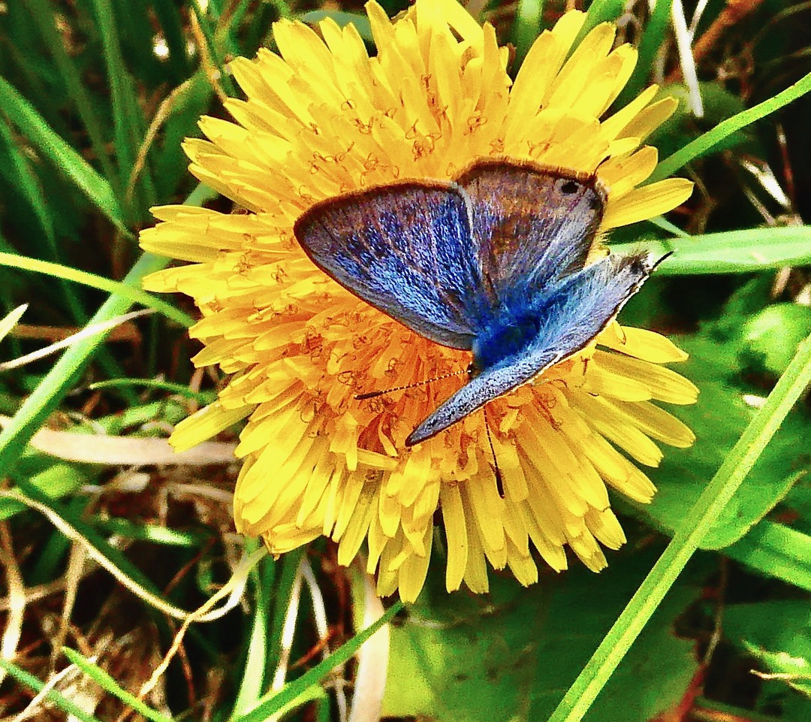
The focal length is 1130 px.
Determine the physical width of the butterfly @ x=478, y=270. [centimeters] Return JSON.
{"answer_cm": 2.4}
